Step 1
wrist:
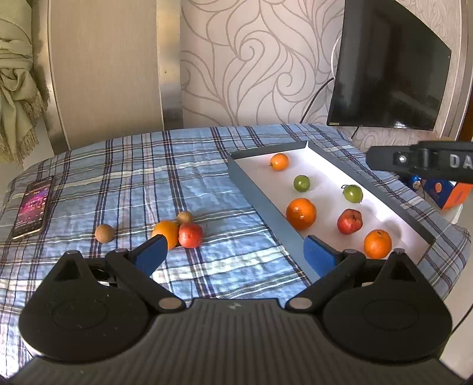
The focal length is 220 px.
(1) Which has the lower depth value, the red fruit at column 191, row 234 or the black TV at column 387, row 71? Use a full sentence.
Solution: Of the black TV at column 387, row 71 and the red fruit at column 191, row 234, the one nearer the lens is the red fruit.
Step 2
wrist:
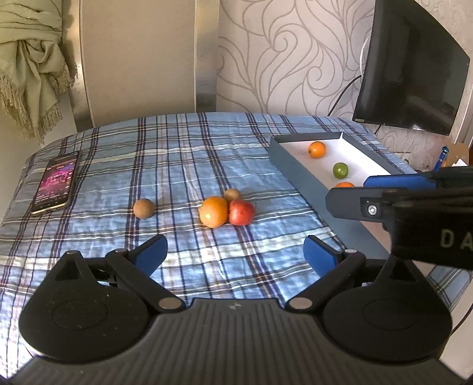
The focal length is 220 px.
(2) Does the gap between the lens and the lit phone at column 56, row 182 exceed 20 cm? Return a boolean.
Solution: True
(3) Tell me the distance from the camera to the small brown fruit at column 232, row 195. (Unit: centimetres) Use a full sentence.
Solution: From the look of it, the small brown fruit at column 232, row 195 is 26.6 cm from the camera.
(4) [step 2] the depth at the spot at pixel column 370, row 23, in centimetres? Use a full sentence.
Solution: The spot at pixel column 370, row 23 has a depth from the camera of 49.5 cm.
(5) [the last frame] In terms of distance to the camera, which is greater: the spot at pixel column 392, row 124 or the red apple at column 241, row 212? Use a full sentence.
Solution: Seen from the camera, of the spot at pixel column 392, row 124 and the red apple at column 241, row 212 the further one is the spot at pixel column 392, row 124.
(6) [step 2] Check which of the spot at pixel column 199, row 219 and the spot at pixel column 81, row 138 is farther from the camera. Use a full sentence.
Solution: Seen from the camera, of the spot at pixel column 199, row 219 and the spot at pixel column 81, row 138 the further one is the spot at pixel column 81, row 138.
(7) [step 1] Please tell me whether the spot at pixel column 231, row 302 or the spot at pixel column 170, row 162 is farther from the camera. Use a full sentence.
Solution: Comparing the spot at pixel column 231, row 302 with the spot at pixel column 170, row 162, the object at greater depth is the spot at pixel column 170, row 162.
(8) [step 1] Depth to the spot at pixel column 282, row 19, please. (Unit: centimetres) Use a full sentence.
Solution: The range from the camera to the spot at pixel column 282, row 19 is 49.2 cm.
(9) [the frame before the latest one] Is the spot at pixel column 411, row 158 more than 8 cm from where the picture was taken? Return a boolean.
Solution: True
